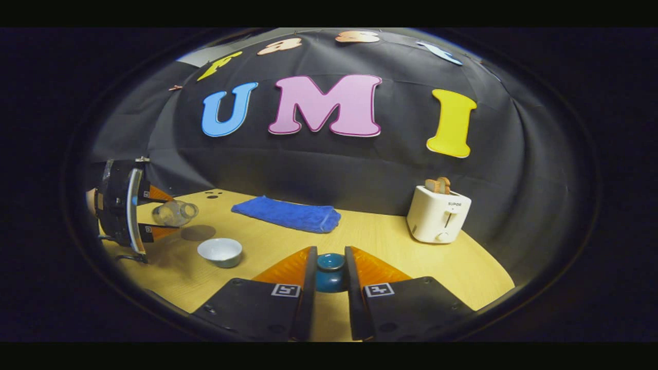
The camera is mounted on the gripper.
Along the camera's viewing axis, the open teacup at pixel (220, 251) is 20.8 centimetres out.
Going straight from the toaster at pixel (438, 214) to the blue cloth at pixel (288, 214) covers 41.6 centimetres.
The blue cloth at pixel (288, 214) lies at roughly 46.2 centimetres from the camera.
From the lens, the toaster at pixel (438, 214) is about 28.8 centimetres away.
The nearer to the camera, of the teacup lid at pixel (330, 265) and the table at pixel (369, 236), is the teacup lid.
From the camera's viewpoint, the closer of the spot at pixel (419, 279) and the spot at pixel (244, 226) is the spot at pixel (419, 279).
